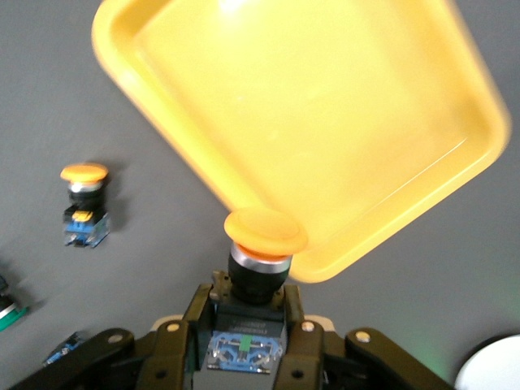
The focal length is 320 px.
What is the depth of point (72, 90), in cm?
30.0
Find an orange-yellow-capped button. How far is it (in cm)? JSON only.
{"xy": [268, 231], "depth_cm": 14.1}
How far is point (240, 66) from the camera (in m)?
0.299
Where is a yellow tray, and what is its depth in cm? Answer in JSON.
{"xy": [338, 114], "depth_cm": 31.8}
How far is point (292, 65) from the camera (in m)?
0.302
